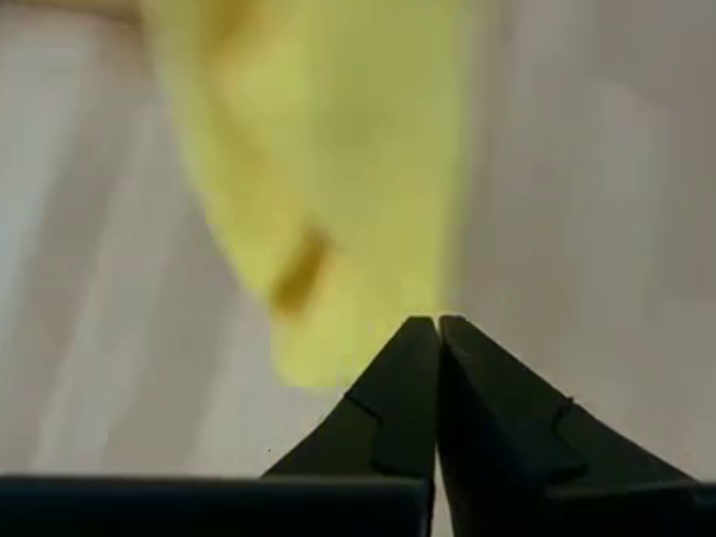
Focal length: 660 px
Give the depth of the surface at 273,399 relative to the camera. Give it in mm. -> Depth: 385 millimetres.
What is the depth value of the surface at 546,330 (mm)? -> The surface at 546,330 sits about 378 millimetres away.
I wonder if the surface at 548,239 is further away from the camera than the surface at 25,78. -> no
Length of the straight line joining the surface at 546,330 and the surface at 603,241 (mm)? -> It comes to 64 millimetres.
